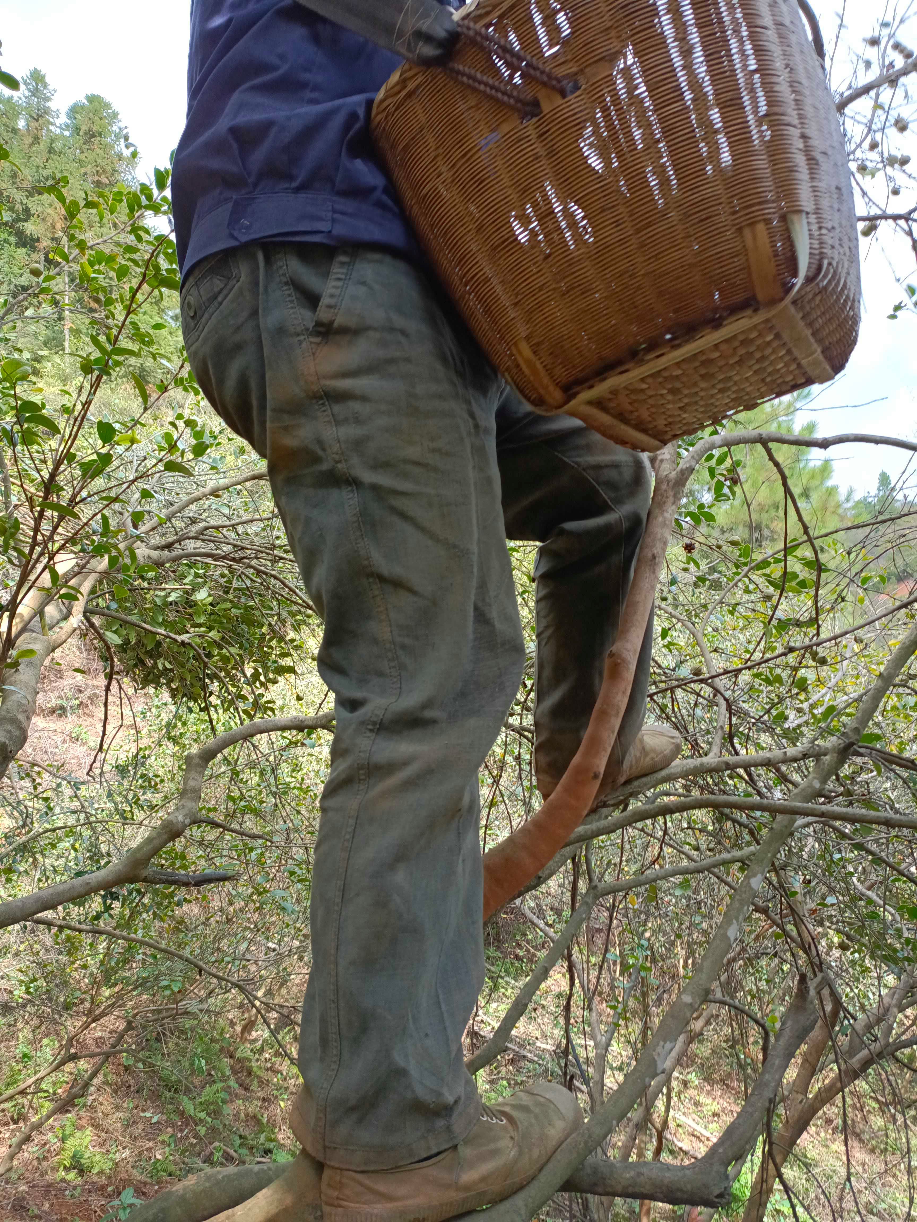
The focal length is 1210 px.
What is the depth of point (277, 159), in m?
1.269
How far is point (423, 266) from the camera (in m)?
1.332
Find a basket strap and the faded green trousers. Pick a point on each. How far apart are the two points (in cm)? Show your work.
Basket strap: at (511, 61), depth: about 116.0 cm
Faded green trousers: at (409, 639), depth: about 126.5 cm
Difference across the image: about 56.5 cm
Depth difference = 126.5 - 116.0 = 10.5 cm
Total distance = sqrt(difference across the image^2 + depth difference^2) = sqrt(56.5^2 + 10.5^2) = 57.5 cm
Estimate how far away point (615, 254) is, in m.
1.182
